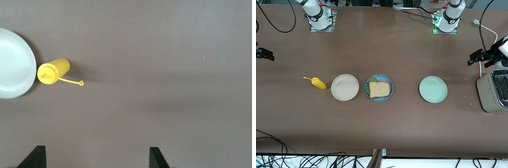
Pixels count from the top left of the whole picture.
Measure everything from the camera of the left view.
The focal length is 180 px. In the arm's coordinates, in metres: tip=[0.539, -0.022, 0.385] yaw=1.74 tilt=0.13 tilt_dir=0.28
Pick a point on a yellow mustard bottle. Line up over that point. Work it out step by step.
Yellow mustard bottle: at (53, 71)
Where the gripper would land: (103, 74)
Offset right in the image ~ -0.108 m
Offset up in the image ~ 0.037 m
Image right, in the arm's axes = (cos(yaw), sin(yaw)) = (cos(1.74), sin(1.74)) = (-0.168, 0.986)
Image up, in the arm's axes = (-sin(yaw), cos(yaw)) = (-0.986, -0.168)
Move = offset right * image right + offset up * image up = -0.108 * (-0.168, 0.986) + 0.037 * (-0.986, -0.168) = (-0.018, -0.113) m
New position = tip + move = (0.539, -0.022) + (-0.018, -0.113) = (0.521, -0.135) m
Distance to move = sqrt((-0.018)**2 + (-0.113)**2) = 0.114 m
Lined up before moving (within 0.02 m)? 0.114 >= 0.02, so no
